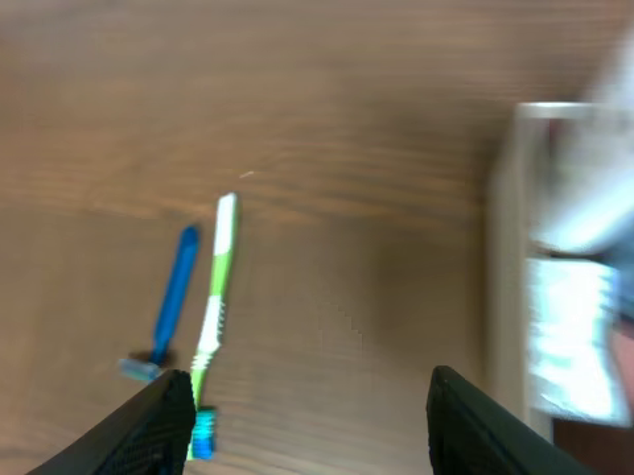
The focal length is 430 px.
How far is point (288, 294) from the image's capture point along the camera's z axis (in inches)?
11.93

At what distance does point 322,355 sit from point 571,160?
182mm

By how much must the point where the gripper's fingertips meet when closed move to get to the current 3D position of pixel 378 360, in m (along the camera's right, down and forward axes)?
(0.044, 0.046, 0.184)

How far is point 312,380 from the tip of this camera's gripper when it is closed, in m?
0.195

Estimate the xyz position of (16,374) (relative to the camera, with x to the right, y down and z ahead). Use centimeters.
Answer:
(-23.0, 10.5, 31.6)

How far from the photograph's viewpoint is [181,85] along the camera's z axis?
1.271ft

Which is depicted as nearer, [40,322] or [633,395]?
[633,395]

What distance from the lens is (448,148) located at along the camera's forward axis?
322mm

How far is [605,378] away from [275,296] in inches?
7.83

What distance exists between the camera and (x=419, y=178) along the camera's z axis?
0.318 m

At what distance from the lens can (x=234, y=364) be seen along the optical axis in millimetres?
292

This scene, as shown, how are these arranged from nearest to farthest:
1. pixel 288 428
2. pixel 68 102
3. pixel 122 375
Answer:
pixel 288 428
pixel 122 375
pixel 68 102

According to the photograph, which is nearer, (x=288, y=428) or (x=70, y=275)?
(x=288, y=428)

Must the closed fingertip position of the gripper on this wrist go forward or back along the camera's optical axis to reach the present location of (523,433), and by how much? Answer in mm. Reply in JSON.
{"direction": "back", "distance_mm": 29}

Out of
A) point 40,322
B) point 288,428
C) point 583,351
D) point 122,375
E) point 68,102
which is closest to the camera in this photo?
point 583,351

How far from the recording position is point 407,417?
0.868 ft

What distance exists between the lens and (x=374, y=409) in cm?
26.9

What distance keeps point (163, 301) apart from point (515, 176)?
246 millimetres

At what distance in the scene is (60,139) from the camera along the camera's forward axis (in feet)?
1.280

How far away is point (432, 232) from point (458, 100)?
0.365 feet

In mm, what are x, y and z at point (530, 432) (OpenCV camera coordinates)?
(33, 30, 67)

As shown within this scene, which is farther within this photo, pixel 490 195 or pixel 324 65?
pixel 324 65

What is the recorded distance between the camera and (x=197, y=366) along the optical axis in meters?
0.292

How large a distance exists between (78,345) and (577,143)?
346mm

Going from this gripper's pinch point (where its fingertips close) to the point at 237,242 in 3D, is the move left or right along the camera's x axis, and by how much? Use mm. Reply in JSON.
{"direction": "left", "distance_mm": 56}

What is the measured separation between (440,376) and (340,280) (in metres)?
0.208

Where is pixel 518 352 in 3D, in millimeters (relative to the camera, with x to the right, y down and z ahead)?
(97, 56, 210)
